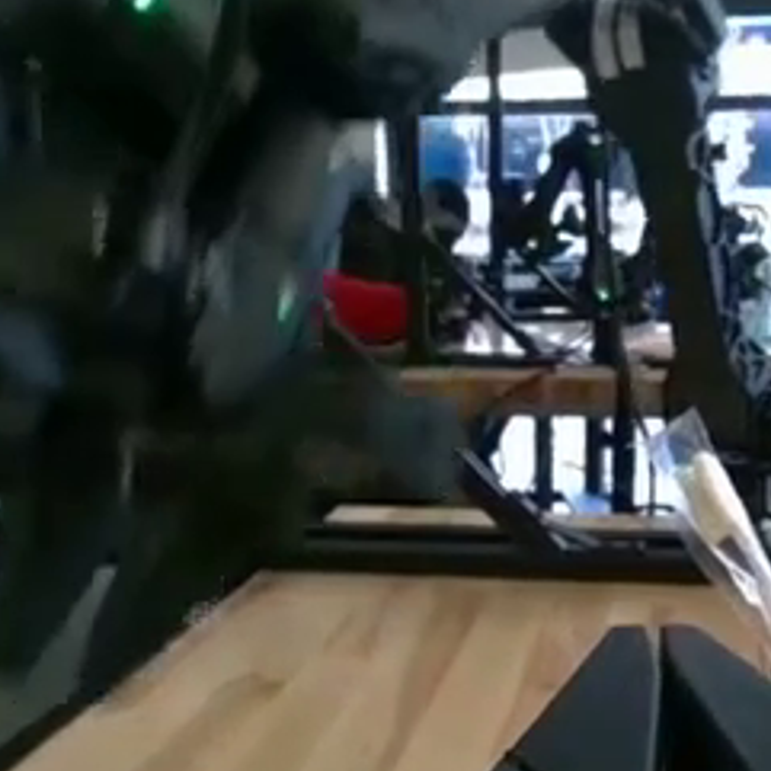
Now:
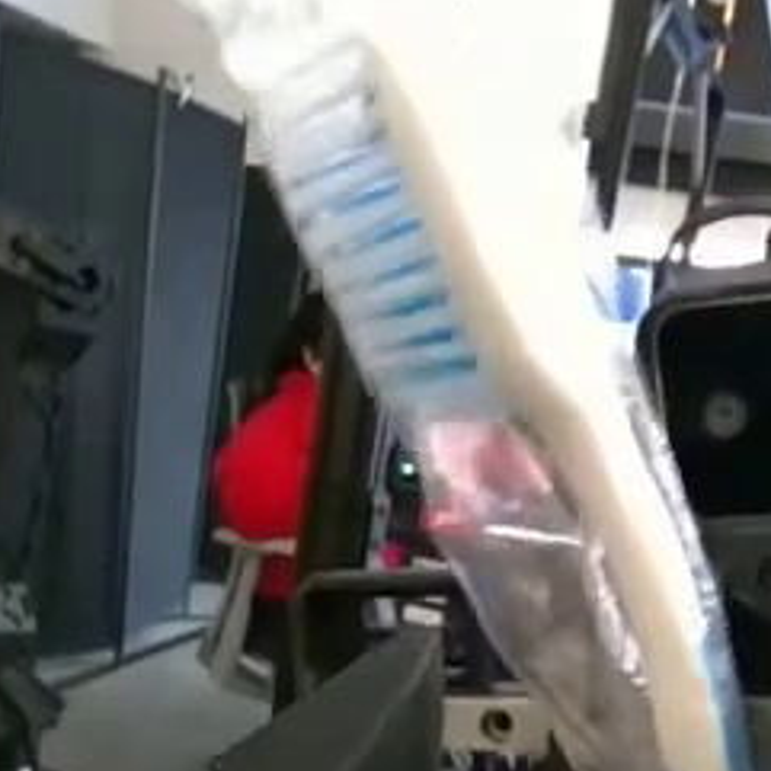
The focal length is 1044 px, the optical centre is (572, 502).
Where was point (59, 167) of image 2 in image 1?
out of view
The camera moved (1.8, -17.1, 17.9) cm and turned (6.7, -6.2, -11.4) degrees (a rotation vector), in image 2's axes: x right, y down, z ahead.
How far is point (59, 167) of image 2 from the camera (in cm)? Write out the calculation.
Match in image 1: out of view, so can't triangulate
Depth ~ 282.5 cm
